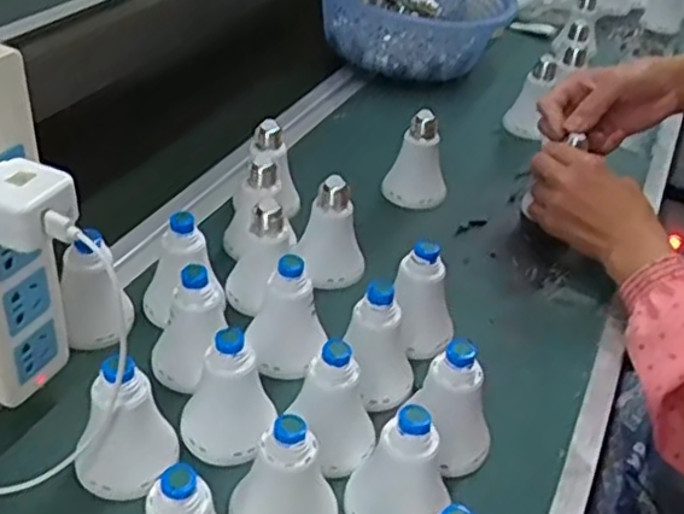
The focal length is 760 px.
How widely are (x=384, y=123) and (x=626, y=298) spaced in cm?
41.8

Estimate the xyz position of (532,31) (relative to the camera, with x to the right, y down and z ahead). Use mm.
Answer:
(310, -367, 1238)

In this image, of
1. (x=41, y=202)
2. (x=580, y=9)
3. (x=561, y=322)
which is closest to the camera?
(x=41, y=202)

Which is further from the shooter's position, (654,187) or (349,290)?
(654,187)

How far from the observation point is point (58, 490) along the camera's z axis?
1.525 feet

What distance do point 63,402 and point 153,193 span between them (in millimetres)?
452

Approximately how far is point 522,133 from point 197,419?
588mm

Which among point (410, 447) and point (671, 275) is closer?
point (410, 447)

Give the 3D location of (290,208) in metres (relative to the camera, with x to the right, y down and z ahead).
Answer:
(-0.051, -0.048, 0.744)

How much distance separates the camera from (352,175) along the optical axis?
839mm

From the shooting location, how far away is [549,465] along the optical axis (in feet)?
1.739

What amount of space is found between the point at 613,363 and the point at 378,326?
22.8 cm

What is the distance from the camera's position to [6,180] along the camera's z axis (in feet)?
1.220

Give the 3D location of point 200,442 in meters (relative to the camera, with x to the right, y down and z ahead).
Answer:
(-0.093, 0.122, 0.501)

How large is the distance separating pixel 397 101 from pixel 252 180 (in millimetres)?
404

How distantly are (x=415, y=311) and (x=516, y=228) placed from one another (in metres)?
0.222

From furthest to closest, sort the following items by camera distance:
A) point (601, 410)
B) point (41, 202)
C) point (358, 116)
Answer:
point (358, 116) → point (601, 410) → point (41, 202)

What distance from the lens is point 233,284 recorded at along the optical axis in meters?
0.626

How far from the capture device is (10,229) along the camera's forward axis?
14.34 inches

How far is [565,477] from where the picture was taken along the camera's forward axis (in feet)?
1.702

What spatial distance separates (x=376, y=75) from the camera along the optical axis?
39.60 inches

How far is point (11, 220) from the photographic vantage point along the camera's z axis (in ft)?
1.185

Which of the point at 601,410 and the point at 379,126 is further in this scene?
the point at 379,126
